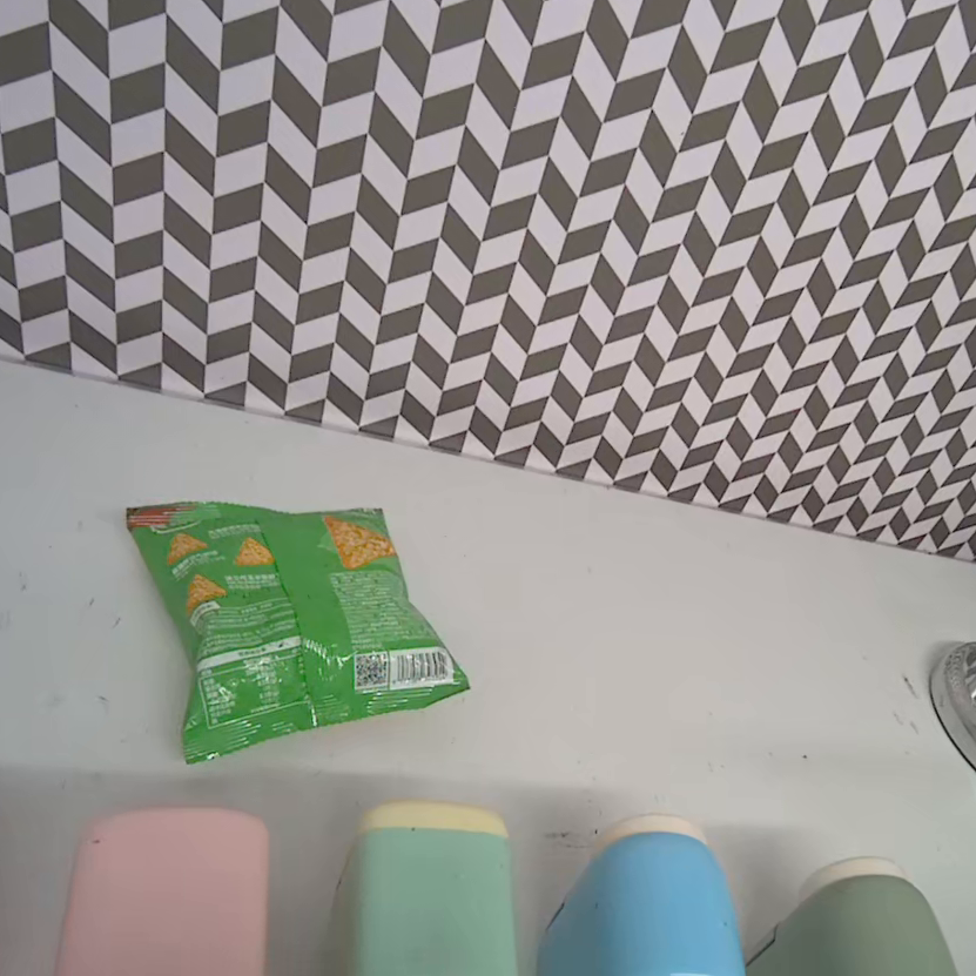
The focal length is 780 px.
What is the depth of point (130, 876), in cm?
23.0
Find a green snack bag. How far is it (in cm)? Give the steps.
Position in the image: (281, 620)
Edge pixels: (275, 510), (327, 726)
Size in the image = sqrt((327 - 275)^2 + (726 - 510)^2) = 222 px
Real size: about 11.0 cm
Depth = focal length * real size / size in the image = 780 * 11.0 / 222 = 38.6 cm
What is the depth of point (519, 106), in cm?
44.1
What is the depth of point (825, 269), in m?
0.542
